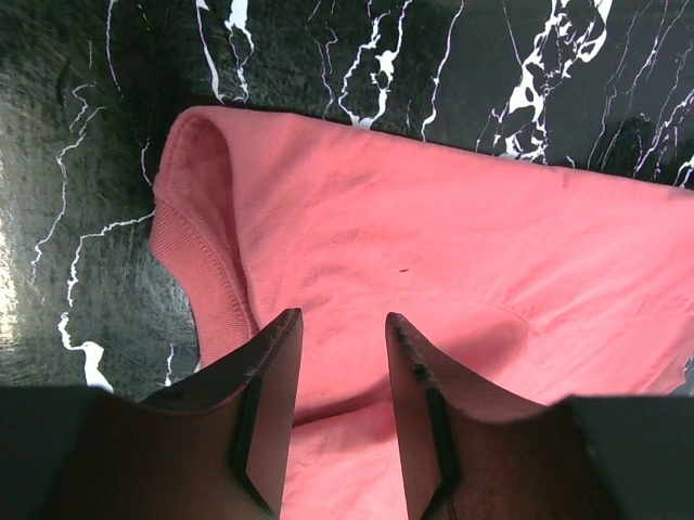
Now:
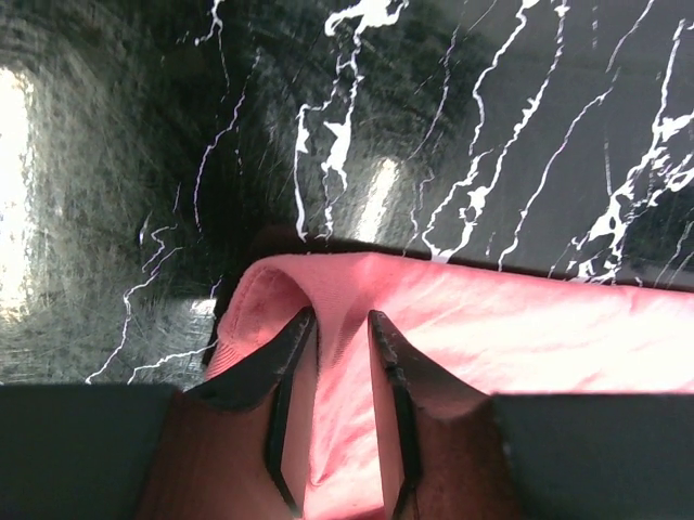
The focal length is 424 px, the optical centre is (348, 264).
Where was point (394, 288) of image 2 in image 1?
[318, 150]
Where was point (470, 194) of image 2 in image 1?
[377, 58]
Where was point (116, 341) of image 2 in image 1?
[57, 206]
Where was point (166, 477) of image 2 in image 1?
on the gripper
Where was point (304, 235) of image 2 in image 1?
[221, 97]
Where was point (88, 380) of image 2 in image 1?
[37, 248]
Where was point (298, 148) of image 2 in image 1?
[199, 5]
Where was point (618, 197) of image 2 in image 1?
[529, 67]
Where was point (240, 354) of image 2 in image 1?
[178, 218]
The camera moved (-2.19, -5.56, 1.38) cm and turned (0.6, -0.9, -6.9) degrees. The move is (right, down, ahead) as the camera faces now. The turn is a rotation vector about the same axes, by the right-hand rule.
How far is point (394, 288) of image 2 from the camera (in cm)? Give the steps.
In image 1: (318, 150)
Lens distortion: small
Without the rotation = (318, 150) rotated by (-0.6, 0.9, 6.9) degrees = (338, 152)
Disparity in y = 152 - 288 = -136 px
Pixels from centre = 152 - 264 = -112 px
Depth = (focal length * move down - pixels from centre * move ahead) / disparity = (424 * (-5.56) - (-112) * 1.38) / (-136) = (-2357.44 - (-154.56)) / (-136) = -2202.88 / (-136) = 16.2 cm
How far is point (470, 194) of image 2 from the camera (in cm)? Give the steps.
In image 1: (377, 58)
Lens distortion: small
Without the rotation = (377, 58) rotated by (-0.6, 0.9, 6.9) degrees = (408, 68)
Disparity in y = 68 - 194 = -126 px
Pixels from centre = 68 - 264 = -196 px
Depth = (focal length * move down - pixels from centre * move ahead) / disparity = (424 * (-5.56) - (-196) * 1.38) / (-126) = (-2357.44 - (-270.48)) / (-126) = -2086.96 / (-126) = 16.6 cm
